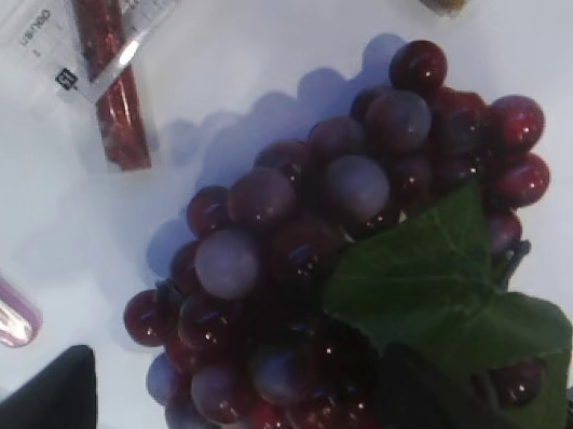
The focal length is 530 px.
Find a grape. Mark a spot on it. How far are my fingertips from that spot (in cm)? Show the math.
Where the fingertips would meet: pixel (238, 381), depth ≈ 12.0 cm
Grape: pixel (229, 258), depth ≈ 13.1 cm
Ahead = object depth − fingertip depth = 13.1 − 12.0 = 1.1 cm
Right of the fingertips ≈ -0.2 cm
Down from the fingertips ≈ -2.8 cm
Distance = √(ahead² + right² + down²) = √(1.1² + (-0.2)² + (-2.8)²) = 3.0 cm
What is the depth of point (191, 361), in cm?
14.5
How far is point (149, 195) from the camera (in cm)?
18.4
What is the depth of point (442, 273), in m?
0.141
